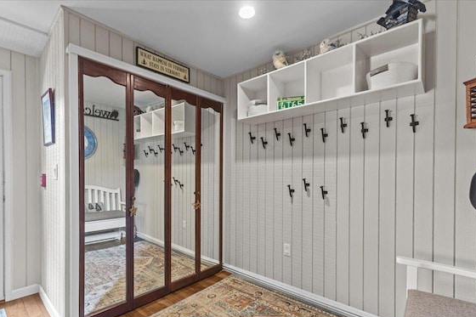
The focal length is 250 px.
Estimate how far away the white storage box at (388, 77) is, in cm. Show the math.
Opposite edges: (366, 80), (417, 67)
Physical span ≈ 33.5 cm
Span in the image = √((417 − 366)² + (80 − 67)²) = 53 px
Distance from the camera = focal length × physical span / span in the image = 250 × 33.5 / 53 = 158.0 cm
